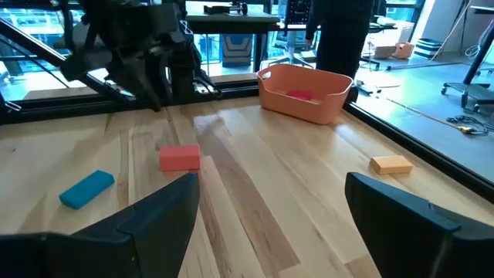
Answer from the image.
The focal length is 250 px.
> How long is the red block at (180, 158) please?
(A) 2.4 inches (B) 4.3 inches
A
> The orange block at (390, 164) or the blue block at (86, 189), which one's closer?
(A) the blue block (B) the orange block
A
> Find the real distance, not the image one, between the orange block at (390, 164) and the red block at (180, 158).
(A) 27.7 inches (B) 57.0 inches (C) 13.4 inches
C
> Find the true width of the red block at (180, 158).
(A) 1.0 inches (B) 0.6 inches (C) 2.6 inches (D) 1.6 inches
D
